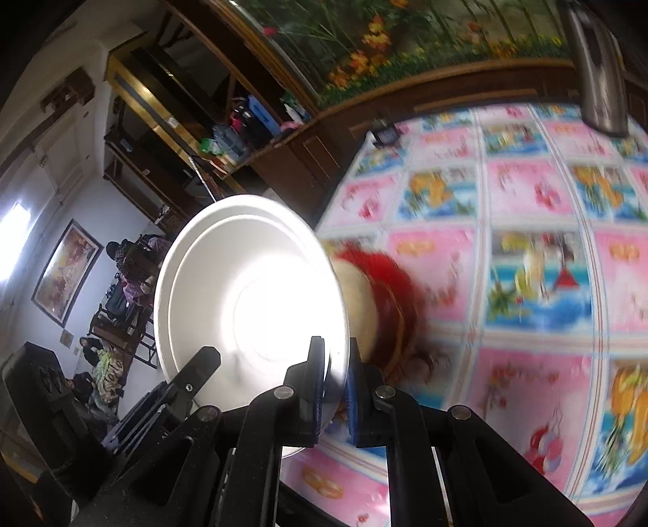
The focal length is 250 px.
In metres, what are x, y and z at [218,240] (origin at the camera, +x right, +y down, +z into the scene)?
(-0.077, -0.027, 0.158)

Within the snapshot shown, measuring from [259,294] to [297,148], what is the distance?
57.94 inches

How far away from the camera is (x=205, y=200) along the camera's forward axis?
11.447 ft

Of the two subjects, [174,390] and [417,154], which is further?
[417,154]

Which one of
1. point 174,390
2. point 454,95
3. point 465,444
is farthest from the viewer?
point 454,95

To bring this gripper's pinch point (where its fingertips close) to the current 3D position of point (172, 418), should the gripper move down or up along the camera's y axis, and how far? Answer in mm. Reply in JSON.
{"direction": "down", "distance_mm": 42}

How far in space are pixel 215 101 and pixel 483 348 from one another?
2.510 metres

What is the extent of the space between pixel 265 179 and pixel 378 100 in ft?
3.279

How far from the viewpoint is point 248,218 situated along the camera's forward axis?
0.471 ft

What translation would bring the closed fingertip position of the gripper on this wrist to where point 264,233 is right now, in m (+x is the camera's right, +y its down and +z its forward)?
(-0.042, -0.065, 0.020)

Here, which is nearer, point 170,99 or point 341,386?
point 341,386

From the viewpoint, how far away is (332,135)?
4.470 feet

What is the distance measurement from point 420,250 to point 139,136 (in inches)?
186.64

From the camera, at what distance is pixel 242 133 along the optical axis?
1.474 m

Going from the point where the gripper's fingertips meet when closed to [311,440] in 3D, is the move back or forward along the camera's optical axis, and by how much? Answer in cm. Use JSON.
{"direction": "back", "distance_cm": 6.2}

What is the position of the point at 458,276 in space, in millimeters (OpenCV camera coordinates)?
(144, -3, 256)

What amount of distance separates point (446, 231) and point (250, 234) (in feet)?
0.831

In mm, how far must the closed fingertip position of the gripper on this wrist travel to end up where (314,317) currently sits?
30

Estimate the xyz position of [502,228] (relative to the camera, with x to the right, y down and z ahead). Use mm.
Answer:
(211, -62, 250)

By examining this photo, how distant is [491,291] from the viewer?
0.223m

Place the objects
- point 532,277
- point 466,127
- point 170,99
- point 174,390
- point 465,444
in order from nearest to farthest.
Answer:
point 465,444 < point 174,390 < point 532,277 < point 466,127 < point 170,99

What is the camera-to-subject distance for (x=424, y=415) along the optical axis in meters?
0.070

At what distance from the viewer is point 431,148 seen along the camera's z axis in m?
0.423

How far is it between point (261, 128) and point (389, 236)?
1.573 metres

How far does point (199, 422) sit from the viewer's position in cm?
6.0

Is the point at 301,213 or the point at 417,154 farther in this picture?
the point at 301,213

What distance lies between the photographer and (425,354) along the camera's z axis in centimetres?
23.0
